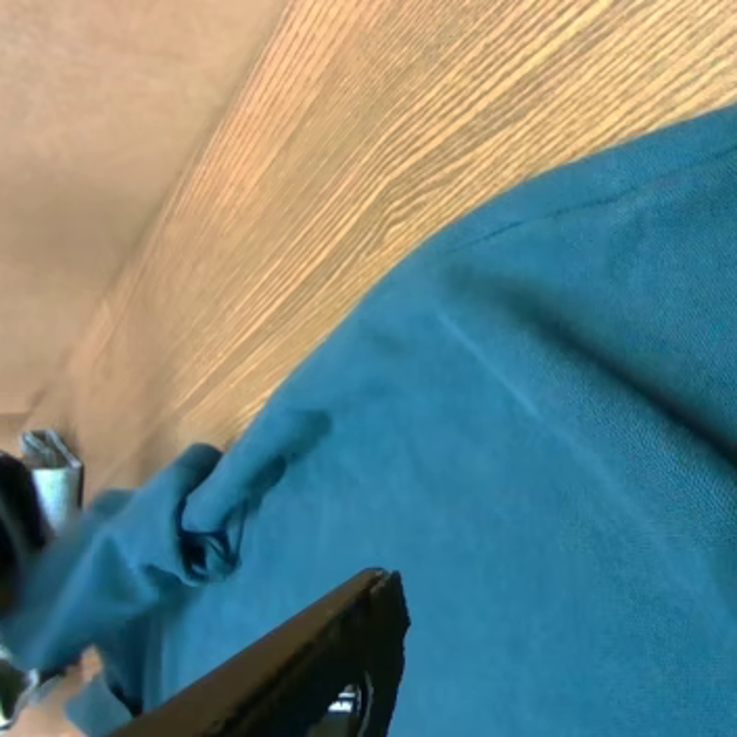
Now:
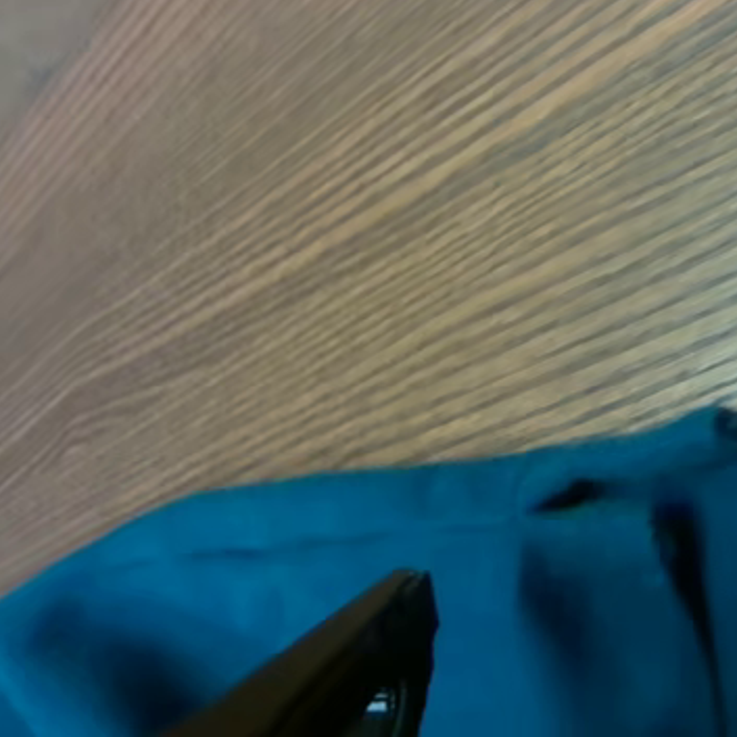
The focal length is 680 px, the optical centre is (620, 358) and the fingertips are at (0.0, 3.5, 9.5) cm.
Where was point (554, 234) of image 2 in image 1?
out of view
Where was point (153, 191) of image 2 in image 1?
[439, 5]
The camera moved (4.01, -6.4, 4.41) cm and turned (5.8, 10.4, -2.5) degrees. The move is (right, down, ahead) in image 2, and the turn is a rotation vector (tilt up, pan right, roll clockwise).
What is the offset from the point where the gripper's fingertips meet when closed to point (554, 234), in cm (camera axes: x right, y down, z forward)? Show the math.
In image 1: out of view, so can't triangulate
Estimated depth ≈ 13.6 cm
Right of the camera = (x - centre x) · depth / focal length = (554 - 620) · 13.6 / 680 = -1.3 cm
Down from the camera = (y - centre y) · depth / focal length = (234 - 358) · 13.6 / 680 = -2.5 cm
Offset = (right, down, depth) - fingertips = (-1.3, -2.5, 13.6) - (0.0, 3.5, 9.5) = (-1.3, -6.0, 4.1) cm
Between the fingers? no
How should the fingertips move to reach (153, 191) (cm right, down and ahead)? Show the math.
In image 1: (439, 5)
Lens distortion: small
With the camera's turn undone = (439, 5) rotated by (-5.8, -10.4, 2.5) degrees = (326, 59)
Disparity in x = 326 - 153 = 173 px
Pixels from centre = 326 - 620 = -294 px
Depth = (focal length · move right - pixels from centre · move ahead) / disparity = (680 · 4.01 - (-294) · 4.41) / 173 = (2726.8 - (-1296.54)) / 173 = 4023.34 / 173 = 23.3 cm
Right of the camera ≈ -16.2 cm
Down from the camera ≈ -5.8 cm
Offset = (right, down, depth) - fingertips = (-16.2, -5.8, 23.3) - (0.0, 3.5, 9.5) = (-16.2, -9.3, 13.8) cm
Between the fingers? no
